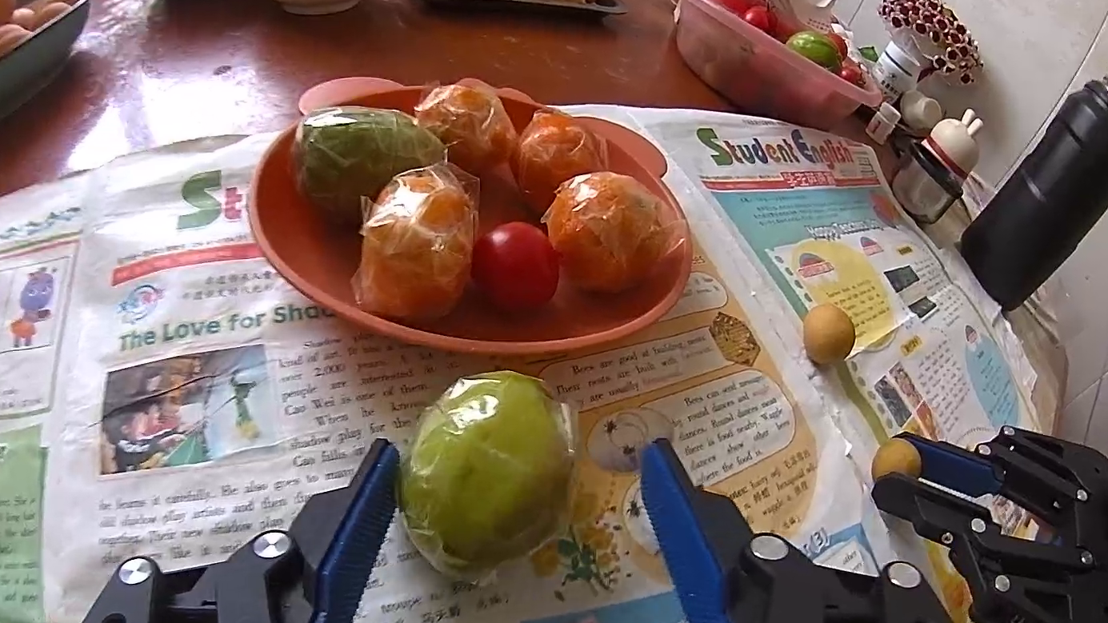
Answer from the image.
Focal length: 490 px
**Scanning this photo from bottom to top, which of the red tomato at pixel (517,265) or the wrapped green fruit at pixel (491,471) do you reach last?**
The red tomato

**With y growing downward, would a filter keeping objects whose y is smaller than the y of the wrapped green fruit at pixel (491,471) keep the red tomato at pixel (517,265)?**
Yes

